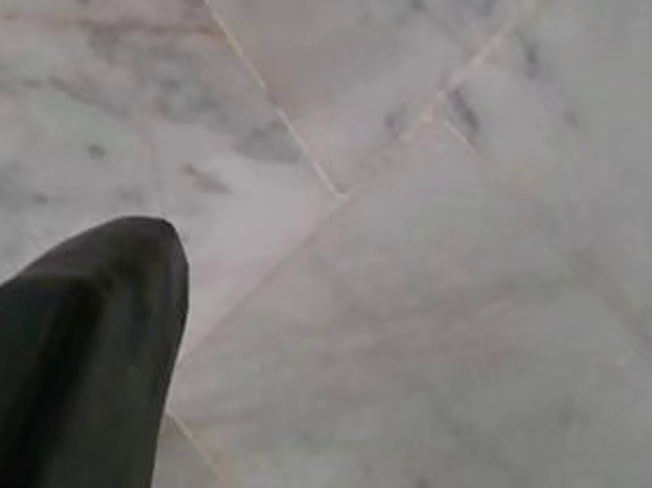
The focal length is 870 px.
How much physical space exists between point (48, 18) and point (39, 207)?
165 millimetres

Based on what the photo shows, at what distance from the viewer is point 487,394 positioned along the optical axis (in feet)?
2.203

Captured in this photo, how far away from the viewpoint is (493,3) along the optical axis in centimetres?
69.8

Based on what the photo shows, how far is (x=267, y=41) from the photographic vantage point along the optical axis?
2.333 ft

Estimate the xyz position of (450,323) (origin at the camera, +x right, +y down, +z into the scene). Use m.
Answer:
(0.097, 0.062, 0.678)

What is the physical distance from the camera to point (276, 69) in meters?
0.708

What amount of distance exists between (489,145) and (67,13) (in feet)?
1.228

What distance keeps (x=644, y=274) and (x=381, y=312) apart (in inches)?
8.08

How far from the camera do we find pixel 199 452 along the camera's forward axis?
68.2cm

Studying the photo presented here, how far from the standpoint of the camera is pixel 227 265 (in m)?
0.695

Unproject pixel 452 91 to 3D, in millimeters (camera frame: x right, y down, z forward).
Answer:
(103, -124, 694)

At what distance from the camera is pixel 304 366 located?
0.683 metres

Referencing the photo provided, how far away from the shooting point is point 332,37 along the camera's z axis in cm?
70.7

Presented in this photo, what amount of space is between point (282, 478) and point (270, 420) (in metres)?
0.045

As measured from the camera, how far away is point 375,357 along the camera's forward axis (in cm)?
68.0

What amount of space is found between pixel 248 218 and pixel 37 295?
62.4 centimetres

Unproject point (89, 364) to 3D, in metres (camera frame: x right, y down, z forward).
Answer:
(-0.019, 0.010, 0.070)

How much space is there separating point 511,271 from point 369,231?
115 mm
